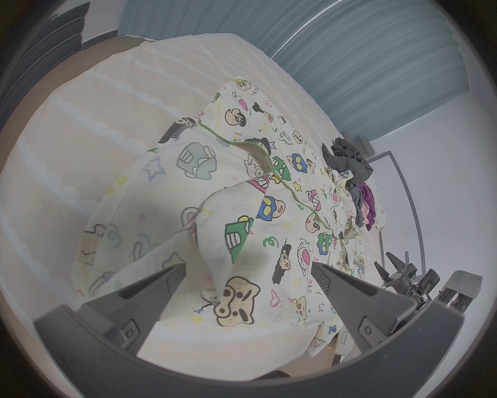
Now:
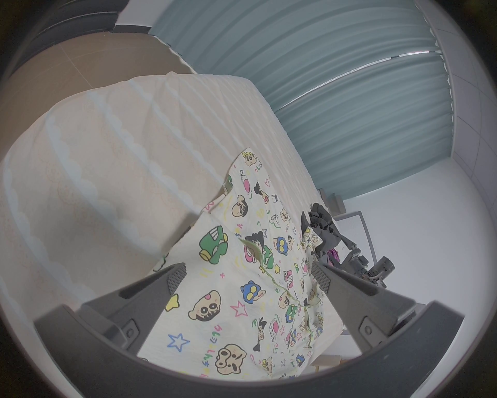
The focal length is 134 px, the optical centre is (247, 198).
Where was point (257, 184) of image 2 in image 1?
[255, 104]
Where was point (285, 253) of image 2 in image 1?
[304, 171]
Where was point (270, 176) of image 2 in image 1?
[272, 100]
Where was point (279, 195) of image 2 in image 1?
[287, 119]
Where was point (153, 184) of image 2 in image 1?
[140, 103]
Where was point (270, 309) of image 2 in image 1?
[295, 231]
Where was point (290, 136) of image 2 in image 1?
[296, 80]
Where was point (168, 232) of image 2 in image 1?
[154, 134]
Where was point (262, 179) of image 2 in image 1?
[261, 100]
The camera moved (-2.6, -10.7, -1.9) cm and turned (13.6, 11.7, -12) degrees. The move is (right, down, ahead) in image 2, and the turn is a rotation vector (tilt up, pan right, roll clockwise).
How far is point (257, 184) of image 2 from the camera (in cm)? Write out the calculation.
In image 1: (255, 104)
Lens distortion: too large to triangulate
Depth ≈ 32.8 cm
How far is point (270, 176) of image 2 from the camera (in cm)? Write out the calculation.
In image 1: (272, 100)
Lens distortion: too large to triangulate
Depth ≈ 42.3 cm
